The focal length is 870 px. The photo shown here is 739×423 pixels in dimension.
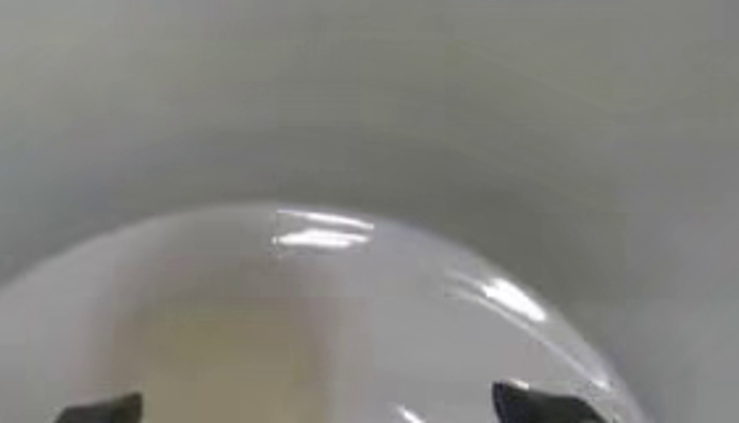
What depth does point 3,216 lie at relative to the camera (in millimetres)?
297

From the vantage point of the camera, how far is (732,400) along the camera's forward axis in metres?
0.353

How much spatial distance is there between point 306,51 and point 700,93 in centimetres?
15.7

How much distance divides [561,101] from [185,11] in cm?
14.8

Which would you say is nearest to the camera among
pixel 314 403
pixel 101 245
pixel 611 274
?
pixel 101 245

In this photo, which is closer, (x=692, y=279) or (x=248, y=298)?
(x=248, y=298)

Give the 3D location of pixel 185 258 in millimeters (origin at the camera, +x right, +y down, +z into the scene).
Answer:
(-62, 16, 287)

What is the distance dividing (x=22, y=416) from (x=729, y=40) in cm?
30.3

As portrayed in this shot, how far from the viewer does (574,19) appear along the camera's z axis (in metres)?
0.346

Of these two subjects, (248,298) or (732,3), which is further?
(732,3)

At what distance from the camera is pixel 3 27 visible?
0.300 m

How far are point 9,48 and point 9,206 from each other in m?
0.057

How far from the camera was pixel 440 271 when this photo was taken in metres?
0.304

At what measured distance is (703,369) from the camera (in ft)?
1.151

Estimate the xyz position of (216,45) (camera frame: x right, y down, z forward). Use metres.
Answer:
(-0.057, -0.061, 0.316)

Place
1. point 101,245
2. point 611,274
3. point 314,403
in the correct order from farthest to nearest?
point 611,274 → point 314,403 → point 101,245

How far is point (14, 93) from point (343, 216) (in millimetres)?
126

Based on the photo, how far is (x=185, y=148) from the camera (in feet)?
1.025

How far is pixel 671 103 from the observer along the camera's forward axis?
35.3cm

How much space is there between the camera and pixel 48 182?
30.1 cm

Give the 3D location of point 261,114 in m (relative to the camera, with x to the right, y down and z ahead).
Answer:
(-0.041, -0.036, 0.319)

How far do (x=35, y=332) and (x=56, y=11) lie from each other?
4.56 inches

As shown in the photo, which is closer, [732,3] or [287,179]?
[287,179]
